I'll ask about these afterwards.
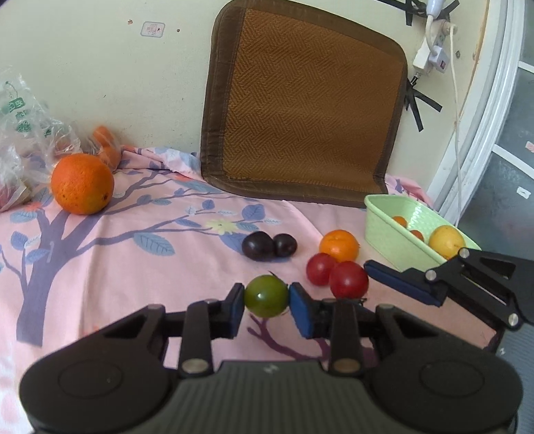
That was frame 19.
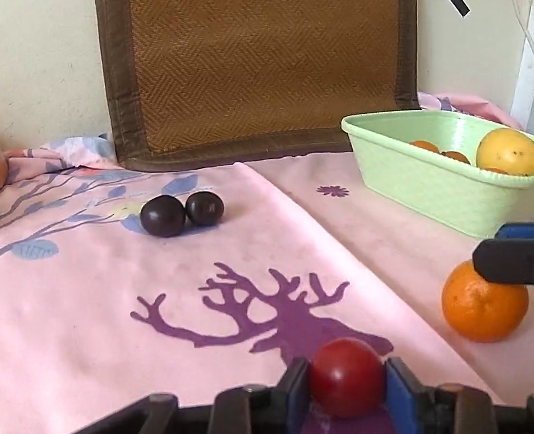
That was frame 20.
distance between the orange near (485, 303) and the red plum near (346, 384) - 7.8 cm.
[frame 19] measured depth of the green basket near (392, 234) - 28.0 cm.
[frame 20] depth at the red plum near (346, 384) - 13.3 cm.
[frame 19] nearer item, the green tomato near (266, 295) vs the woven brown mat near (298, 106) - The green tomato.
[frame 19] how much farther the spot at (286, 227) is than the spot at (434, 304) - 17.7 cm.
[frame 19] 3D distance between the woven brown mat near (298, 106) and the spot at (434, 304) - 36.5 cm.
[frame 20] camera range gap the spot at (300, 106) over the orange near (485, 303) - 34.4 cm.
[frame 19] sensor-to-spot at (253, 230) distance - 27.9 cm.
